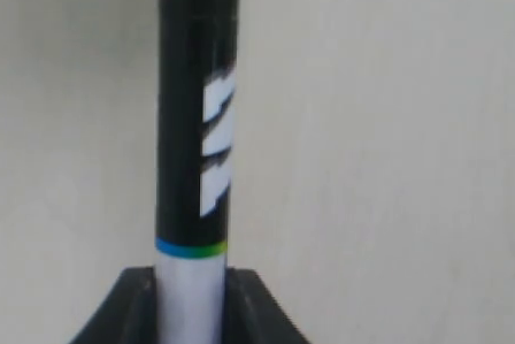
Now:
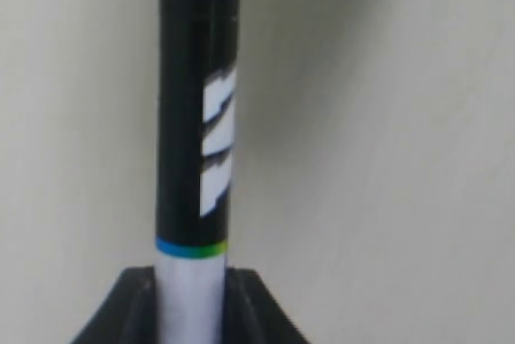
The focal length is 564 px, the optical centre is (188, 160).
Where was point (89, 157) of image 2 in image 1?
out of view
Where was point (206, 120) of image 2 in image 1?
moved
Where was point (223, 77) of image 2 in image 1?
moved
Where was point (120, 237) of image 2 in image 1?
[26, 52]
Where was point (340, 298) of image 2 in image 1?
[251, 73]
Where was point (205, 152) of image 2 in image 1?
moved
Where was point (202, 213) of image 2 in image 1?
moved
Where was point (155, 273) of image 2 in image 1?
on the gripper
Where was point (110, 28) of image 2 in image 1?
out of view
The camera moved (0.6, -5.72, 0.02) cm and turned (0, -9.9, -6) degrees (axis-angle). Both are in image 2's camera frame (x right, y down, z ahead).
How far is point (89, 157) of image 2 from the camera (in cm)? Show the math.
Match in image 1: out of view, so can't triangulate
Estimated depth ≈ 16.7 cm
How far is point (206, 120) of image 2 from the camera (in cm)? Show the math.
Match in image 1: it moved, so can't triangulate
Estimated depth ≈ 9.2 cm
